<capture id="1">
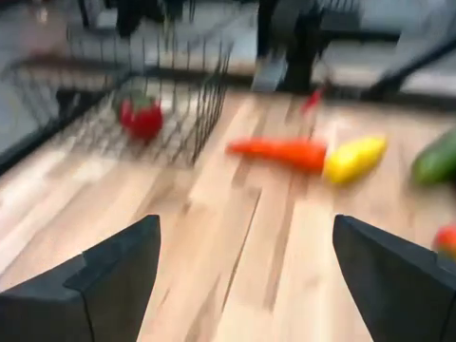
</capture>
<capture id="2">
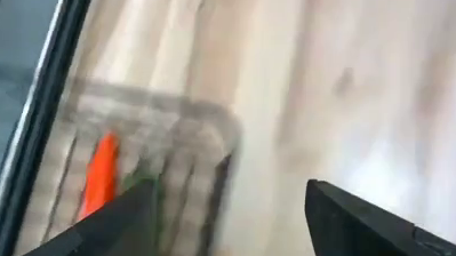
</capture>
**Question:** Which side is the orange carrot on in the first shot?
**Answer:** right

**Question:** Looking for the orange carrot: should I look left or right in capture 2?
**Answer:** left

